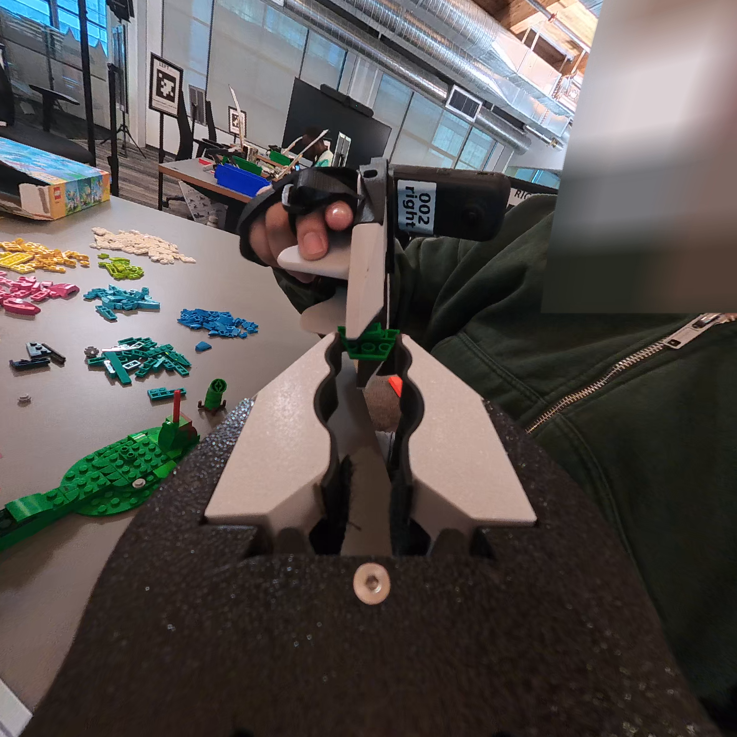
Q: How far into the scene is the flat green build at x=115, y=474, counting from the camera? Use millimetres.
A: From the lens, the flat green build at x=115, y=474 is about 235 mm away.
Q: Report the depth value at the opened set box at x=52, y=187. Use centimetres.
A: The depth of the opened set box at x=52, y=187 is 54.3 cm.
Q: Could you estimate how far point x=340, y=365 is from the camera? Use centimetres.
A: The estimated depth of point x=340, y=365 from the camera is 12.8 cm.
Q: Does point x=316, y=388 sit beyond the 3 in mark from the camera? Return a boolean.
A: True
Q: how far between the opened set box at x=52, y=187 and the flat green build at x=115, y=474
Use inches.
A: In the real scene, the opened set box at x=52, y=187 and the flat green build at x=115, y=474 are separated by 24.5 in, point to point.
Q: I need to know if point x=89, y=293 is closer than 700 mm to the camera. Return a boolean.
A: True
